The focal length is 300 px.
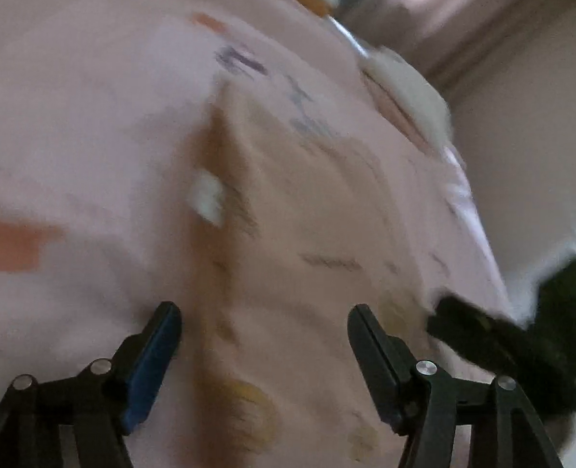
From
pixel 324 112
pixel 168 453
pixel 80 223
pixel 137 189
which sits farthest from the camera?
pixel 324 112

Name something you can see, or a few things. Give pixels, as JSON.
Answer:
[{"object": "white label", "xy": [206, 194]}, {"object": "peach garment", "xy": [293, 248]}]

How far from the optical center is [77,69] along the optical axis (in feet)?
0.442

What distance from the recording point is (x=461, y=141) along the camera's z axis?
1.364 meters

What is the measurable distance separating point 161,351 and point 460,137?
5.653ft

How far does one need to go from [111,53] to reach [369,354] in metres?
0.249

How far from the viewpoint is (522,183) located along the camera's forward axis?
3.417 ft

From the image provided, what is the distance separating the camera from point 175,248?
0.127 m

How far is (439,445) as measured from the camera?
0.046 metres

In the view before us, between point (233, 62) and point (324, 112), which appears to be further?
point (324, 112)

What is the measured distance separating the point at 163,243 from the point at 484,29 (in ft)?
5.719

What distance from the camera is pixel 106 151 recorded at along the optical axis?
12.6 cm

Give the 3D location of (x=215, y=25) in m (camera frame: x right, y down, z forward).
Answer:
(-0.096, -0.289, 0.328)

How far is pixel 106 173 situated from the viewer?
0.393 ft

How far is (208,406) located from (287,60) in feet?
1.536

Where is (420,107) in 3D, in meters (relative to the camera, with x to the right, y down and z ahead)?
(0.297, -0.277, 0.570)

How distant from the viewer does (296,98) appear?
335 millimetres

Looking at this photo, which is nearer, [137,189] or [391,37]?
[137,189]
